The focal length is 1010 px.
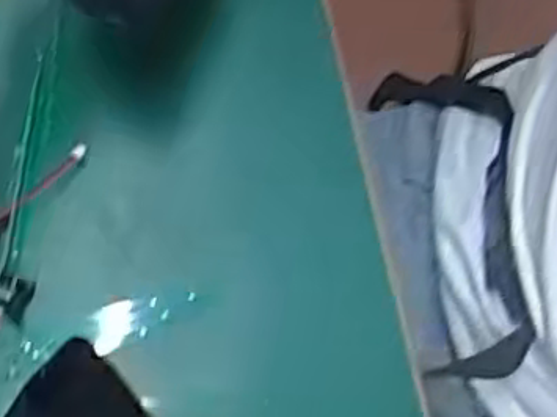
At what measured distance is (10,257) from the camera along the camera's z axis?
0.40m

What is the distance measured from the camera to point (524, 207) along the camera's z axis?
0.49 metres

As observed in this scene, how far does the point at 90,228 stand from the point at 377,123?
239mm

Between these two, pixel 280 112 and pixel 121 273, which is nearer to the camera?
pixel 121 273

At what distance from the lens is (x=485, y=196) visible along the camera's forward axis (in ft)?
1.75

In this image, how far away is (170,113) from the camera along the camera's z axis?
437mm

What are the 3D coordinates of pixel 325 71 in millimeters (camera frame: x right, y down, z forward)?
(20, -60, 451)

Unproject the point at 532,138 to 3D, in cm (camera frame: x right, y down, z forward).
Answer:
(11.7, -3.2, 49.4)

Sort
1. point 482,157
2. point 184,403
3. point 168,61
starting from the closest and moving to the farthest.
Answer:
point 184,403
point 168,61
point 482,157

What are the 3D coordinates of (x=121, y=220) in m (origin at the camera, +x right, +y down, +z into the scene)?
(-0.065, 0.005, 0.415)

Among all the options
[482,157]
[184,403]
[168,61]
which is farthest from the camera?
[482,157]

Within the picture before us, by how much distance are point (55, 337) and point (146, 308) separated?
38mm

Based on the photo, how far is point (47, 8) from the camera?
44.2cm

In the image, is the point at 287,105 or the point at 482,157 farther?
the point at 482,157

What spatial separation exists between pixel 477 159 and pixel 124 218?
21.1cm

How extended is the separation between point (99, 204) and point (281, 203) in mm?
79

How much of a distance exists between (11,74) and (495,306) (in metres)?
0.26

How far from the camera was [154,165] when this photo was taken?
42.9 cm

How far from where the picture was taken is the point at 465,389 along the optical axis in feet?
1.67

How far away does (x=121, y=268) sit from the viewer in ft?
1.32

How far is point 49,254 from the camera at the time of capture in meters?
0.40

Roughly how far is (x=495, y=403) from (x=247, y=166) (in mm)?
176
